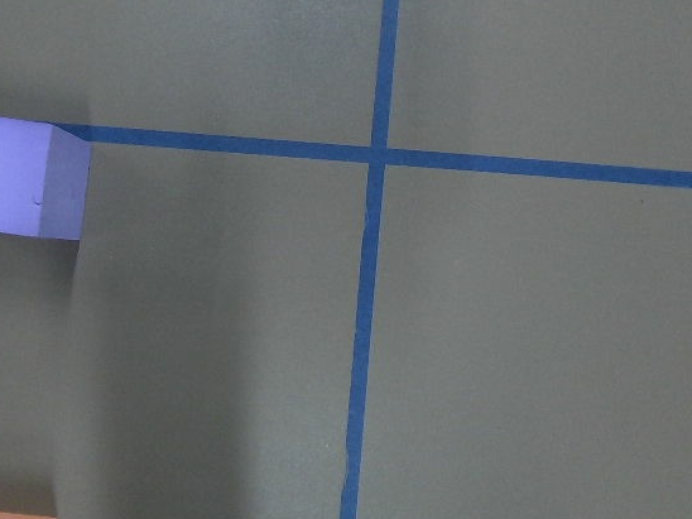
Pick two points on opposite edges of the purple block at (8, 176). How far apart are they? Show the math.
Actual size ≈ 5.9 cm
Endpoints: (2, 231), (16, 120)
Size in the image = √((16 − 2)² + (231 − 120)²) = 112 px
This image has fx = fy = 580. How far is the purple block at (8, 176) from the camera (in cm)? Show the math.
Distance = focal length × actual size ÷ size in the image = 580 × 5.9 ÷ 112 = 30.6 cm
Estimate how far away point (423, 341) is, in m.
0.363
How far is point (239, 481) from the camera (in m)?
0.362
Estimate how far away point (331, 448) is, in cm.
36.2
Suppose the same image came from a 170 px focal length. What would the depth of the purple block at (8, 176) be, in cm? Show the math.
Distance = focal length × actual size ÷ size in the image = 170 × 5.9 ÷ 112 = 9.0 cm
